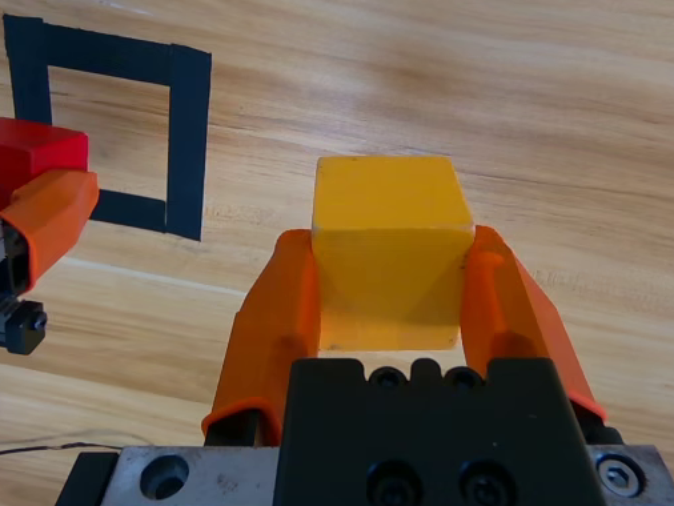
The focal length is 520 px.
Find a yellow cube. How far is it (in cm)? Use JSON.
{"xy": [394, 231], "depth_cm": 12.7}
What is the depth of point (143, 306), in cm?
31.1
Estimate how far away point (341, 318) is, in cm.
14.4
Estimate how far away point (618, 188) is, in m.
0.259
